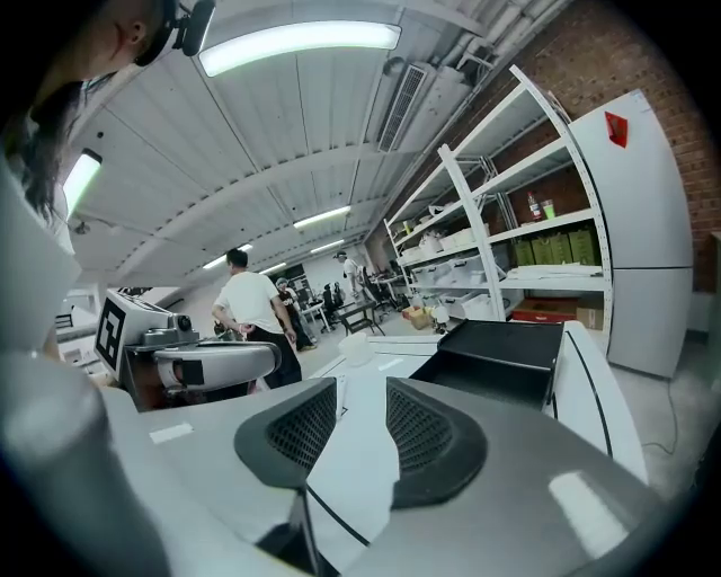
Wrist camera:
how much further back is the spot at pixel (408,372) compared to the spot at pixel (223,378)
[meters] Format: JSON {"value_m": 0.33}
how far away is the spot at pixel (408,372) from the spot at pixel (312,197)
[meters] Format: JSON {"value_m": 3.57}
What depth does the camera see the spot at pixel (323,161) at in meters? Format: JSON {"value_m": 1.95}
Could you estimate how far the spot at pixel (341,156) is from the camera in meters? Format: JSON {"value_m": 1.98}
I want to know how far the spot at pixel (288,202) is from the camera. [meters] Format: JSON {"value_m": 2.91}
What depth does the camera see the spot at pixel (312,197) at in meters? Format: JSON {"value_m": 3.10}
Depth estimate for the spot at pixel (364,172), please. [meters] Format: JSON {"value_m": 2.83}
